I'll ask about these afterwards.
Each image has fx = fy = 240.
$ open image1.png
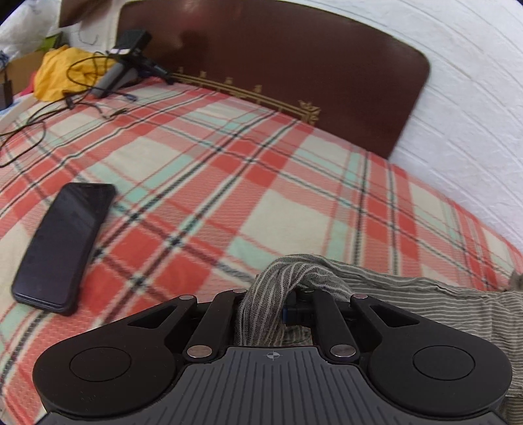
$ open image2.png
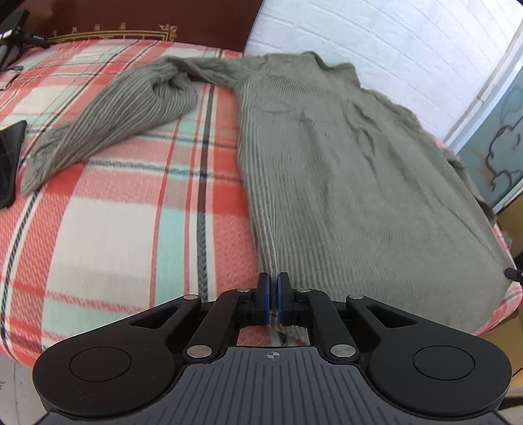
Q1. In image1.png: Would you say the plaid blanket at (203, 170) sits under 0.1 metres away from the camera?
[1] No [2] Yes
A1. 1

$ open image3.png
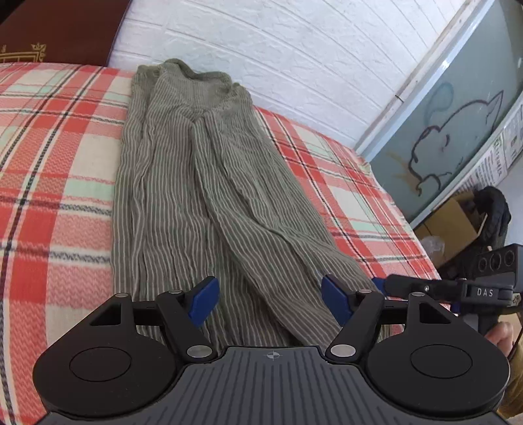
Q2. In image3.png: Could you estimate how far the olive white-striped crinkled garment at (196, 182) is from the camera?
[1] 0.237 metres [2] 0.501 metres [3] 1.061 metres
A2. 1

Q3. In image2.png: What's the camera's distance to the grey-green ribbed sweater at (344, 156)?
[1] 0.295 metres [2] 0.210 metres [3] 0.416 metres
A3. 1

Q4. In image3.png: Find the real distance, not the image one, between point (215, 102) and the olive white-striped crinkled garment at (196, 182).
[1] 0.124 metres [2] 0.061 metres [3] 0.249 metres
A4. 3

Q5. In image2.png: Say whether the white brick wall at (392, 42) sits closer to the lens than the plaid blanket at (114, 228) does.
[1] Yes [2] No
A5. 2

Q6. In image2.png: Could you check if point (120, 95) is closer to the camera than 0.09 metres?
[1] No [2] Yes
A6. 1

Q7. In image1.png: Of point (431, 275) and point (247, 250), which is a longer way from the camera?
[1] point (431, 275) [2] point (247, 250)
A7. 1

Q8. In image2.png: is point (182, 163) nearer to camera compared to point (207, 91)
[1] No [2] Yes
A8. 2

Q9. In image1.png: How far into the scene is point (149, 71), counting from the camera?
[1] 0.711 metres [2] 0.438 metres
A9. 2

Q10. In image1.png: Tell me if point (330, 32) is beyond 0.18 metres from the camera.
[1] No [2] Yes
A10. 2

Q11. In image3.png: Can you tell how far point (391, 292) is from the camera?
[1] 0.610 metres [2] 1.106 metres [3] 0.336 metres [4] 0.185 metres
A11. 4

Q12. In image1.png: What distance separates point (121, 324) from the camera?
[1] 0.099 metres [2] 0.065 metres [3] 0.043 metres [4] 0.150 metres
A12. 2

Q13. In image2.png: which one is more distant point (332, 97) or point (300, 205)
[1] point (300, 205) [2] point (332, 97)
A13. 2

